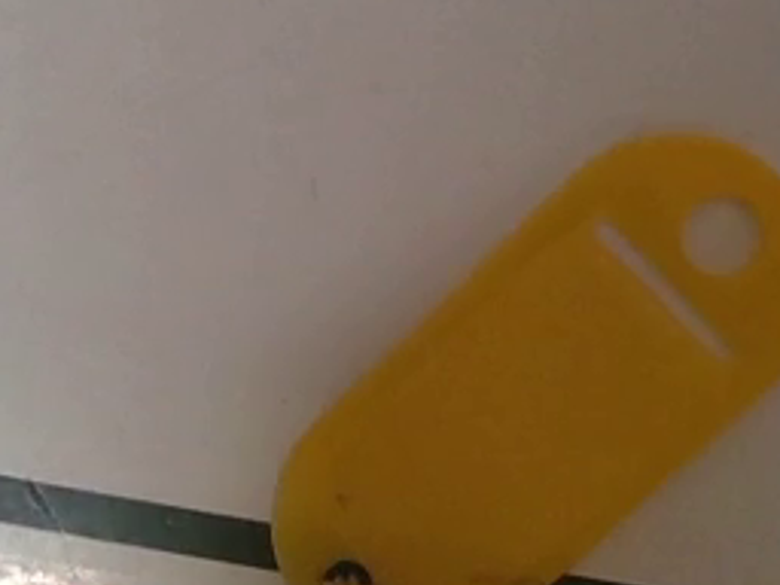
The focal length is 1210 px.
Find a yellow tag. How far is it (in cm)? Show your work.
Pixel: (601, 348)
Edges: (366, 569), (779, 180)
Span in pixels = √((779 - 366)² + (569 - 180)²) = 567 px
True span ≈ 4.4 cm
Depth = focal length · true span / span in pixels = 1210 · 4.4 / 567 = 9.4 cm
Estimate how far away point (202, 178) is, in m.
0.094
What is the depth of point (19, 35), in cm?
9.4
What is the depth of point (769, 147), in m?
0.090
